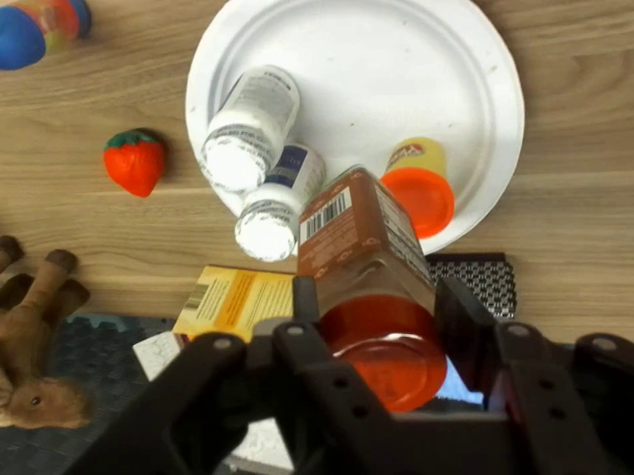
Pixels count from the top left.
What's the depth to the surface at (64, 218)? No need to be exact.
Estimated at 46 centimetres.

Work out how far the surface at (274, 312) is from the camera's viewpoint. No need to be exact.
The surface at (274, 312) sits about 41 centimetres away.

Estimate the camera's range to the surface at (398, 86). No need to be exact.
The camera is 31 centimetres from the surface at (398, 86).

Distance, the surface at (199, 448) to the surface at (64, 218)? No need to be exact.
Approximately 43 centimetres.

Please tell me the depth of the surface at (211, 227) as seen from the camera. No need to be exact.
Roughly 43 centimetres.

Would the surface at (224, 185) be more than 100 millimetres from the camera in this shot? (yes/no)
yes

